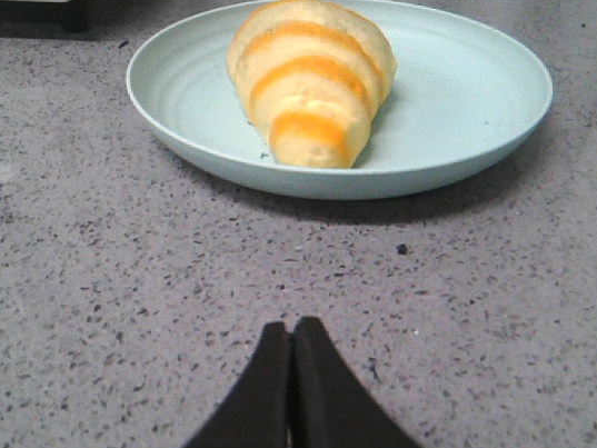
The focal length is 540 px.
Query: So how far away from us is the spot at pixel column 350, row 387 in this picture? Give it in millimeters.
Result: 86 mm from the camera.
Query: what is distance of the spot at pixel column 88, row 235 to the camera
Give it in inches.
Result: Maybe 8.1 in.
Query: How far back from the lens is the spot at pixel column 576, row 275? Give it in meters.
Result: The depth is 0.192 m.
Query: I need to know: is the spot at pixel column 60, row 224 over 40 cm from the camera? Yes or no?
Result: No
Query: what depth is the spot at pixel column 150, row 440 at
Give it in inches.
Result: Estimated at 5.6 in.
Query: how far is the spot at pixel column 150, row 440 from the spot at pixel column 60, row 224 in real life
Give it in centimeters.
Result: Somewhere around 10.3 cm.
